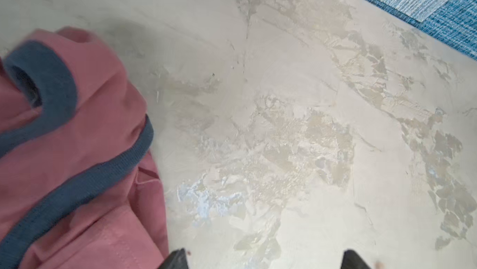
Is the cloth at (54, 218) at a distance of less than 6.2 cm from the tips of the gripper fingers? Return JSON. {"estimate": false}
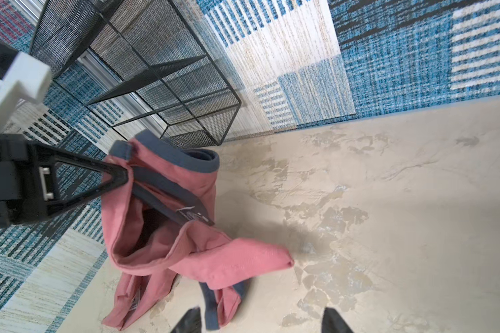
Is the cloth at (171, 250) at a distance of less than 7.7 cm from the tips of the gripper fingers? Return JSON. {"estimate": false}
